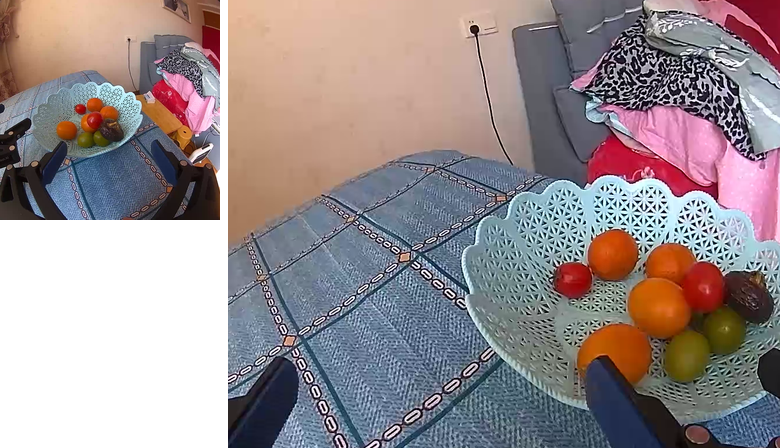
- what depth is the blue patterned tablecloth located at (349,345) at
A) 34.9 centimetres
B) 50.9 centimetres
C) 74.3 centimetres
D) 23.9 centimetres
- D)
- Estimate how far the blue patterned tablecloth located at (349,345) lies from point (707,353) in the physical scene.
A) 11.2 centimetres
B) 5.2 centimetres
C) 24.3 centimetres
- C)
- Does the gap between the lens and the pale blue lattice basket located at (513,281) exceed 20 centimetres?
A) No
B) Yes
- B)
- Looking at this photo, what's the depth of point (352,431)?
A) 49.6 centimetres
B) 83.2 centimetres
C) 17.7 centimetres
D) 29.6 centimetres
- C)
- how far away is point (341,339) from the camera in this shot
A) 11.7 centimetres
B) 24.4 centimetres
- B)
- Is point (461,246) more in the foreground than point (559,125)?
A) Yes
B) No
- A)
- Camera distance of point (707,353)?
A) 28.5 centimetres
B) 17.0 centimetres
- B)
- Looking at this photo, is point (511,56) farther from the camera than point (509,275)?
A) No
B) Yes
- B)
